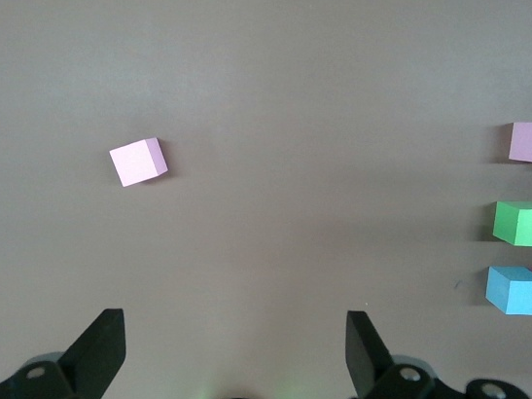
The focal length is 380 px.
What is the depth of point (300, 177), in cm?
64.0
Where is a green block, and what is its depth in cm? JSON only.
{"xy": [522, 224], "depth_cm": 57.7}
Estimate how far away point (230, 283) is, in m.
0.681
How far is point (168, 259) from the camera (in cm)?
67.8
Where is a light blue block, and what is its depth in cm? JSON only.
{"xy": [515, 290], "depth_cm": 59.7}
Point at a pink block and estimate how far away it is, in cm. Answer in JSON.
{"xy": [137, 161], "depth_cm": 58.4}
